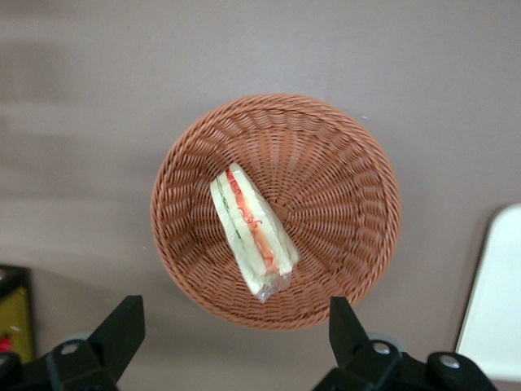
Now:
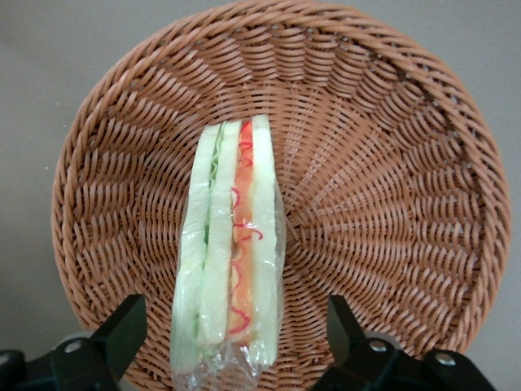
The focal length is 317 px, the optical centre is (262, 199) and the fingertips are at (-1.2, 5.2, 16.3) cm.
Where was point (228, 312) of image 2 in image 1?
[263, 260]
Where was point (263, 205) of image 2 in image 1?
[255, 208]
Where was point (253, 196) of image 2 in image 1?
[249, 206]
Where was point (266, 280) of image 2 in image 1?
[272, 238]
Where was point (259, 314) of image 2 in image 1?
[275, 253]
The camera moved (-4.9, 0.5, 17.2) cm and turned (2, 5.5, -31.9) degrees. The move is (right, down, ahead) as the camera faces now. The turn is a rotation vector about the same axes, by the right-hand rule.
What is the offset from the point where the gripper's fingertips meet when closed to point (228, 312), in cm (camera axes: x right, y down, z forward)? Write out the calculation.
Match in image 1: (263, 260)
Lens distortion: small
With the camera's turn undone = (263, 260) rotated by (-2, -5.5, 31.9) degrees = (198, 254)
Parallax in y = 254 - 312 = -58 px
Pixels from centre = 254 - 199 = 55 px
Depth = (focal length * move down - pixels from centre * move ahead) / parallax = (317 * 0.5 - 55 * 17.2) / (-58) = (158.5 - 946) / (-58) = -787.5 / (-58) = 13.6 cm
Right of the camera = (x - centre x) * depth / focal length = (228 - 262) * 13.6 / 317 = -1.5 cm
Down from the camera = (y - centre y) * depth / focal length = (312 - 199) * 13.6 / 317 = 4.8 cm
From the fingertips = (right, down, depth) - fingertips = (-1.5, 4.8, 13.6) - (-1.2, 5.2, 16.3) = (-0.3, -0.4, -2.7) cm
Would closing now pinch that exact spot? maybe
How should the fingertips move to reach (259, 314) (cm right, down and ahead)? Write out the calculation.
Match in image 1: (275, 253)
Lens distortion: small
With the camera's turn undone = (275, 253) rotated by (-2, -5.5, 31.9) degrees = (212, 255)
Parallax in y = 255 - 314 = -59 px
Pixels from centre = 255 - 199 = 56 px
Depth = (focal length * move down - pixels from centre * move ahead) / parallax = (317 * 0.5 - 56 * 17.2) / (-59) = (158.5 - 963.2) / (-59) = -804.7 / (-59) = 13.6 cm
Right of the camera = (x - centre x) * depth / focal length = (259 - 262) * 13.6 / 317 = -0.1 cm
Down from the camera = (y - centre y) * depth / focal length = (314 - 199) * 13.6 / 317 = 4.9 cm
From the fingertips = (right, down, depth) - fingertips = (-0.1, 4.9, 13.6) - (-1.2, 5.2, 16.3) = (1.1, -0.3, -2.7) cm
Would closing now pinch that exact spot? maybe
